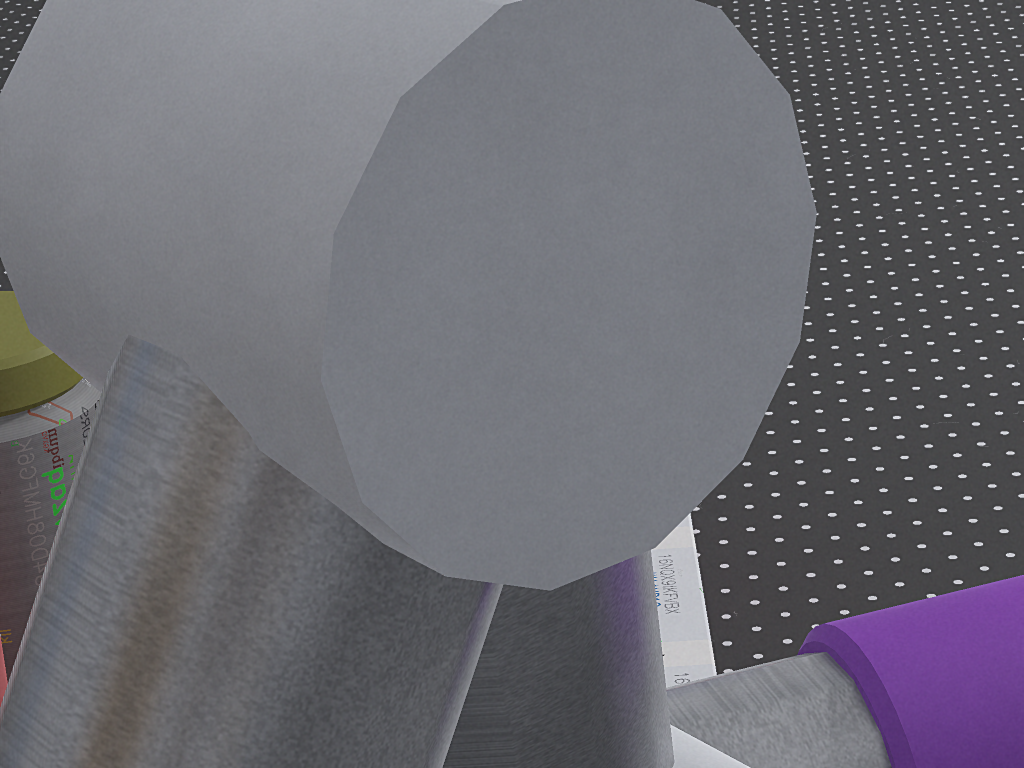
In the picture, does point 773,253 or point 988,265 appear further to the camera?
point 988,265

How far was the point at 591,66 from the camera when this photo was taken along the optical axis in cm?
34.9

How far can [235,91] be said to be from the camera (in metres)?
0.357

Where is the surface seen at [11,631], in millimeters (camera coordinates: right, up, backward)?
(-128, -63, -710)

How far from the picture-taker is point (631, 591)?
44.7 centimetres

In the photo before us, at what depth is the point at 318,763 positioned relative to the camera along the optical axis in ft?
1.211

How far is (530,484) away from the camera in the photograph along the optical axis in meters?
0.360

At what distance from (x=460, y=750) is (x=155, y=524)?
4.07 inches

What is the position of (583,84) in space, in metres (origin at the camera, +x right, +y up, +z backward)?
(0.009, 0.038, -0.349)

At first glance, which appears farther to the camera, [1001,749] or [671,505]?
[1001,749]

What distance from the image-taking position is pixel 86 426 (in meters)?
0.709

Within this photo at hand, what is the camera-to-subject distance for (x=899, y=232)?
3.786 feet

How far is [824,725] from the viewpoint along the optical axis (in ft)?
1.816

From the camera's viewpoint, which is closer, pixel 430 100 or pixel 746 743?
pixel 430 100

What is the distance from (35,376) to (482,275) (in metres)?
0.367

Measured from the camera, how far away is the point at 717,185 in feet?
1.204

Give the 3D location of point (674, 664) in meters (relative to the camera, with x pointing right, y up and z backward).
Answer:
(0.039, -0.067, -0.659)

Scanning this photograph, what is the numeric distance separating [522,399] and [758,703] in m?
0.216

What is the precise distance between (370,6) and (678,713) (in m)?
0.240

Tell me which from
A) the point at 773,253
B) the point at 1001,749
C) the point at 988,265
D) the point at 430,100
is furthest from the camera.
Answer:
the point at 988,265

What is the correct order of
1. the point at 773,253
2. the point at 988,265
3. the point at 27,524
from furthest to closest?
the point at 988,265, the point at 27,524, the point at 773,253

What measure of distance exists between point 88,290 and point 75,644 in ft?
0.161

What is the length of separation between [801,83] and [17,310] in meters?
0.719
